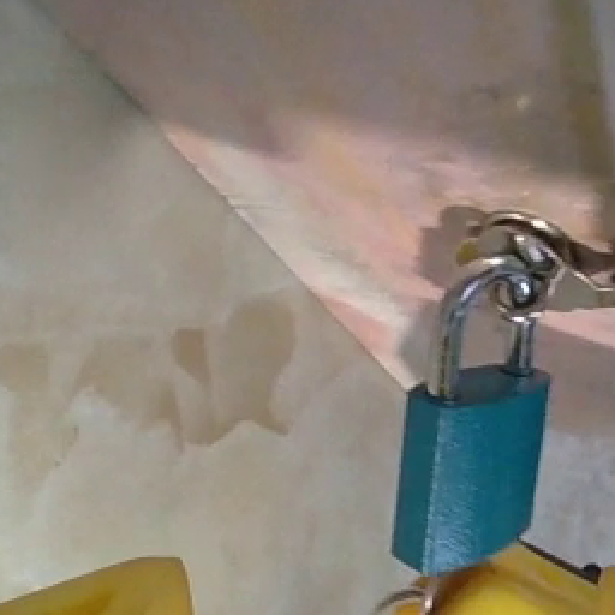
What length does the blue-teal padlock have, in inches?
1.7
